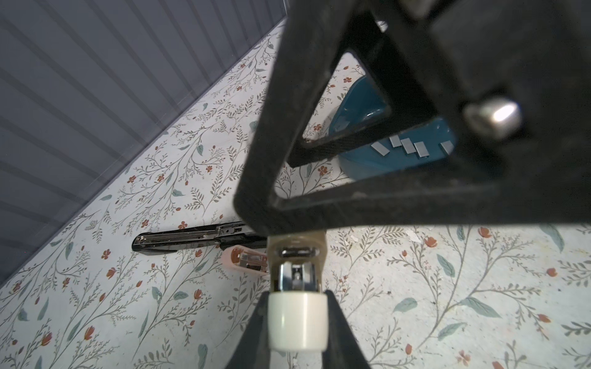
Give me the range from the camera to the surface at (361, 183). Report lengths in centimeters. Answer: 5.8 cm.
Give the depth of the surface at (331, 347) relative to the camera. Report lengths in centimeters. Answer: 6.8 cm.
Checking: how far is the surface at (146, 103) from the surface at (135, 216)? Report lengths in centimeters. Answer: 25.6 cm.
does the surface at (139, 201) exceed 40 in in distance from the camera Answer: Nope.
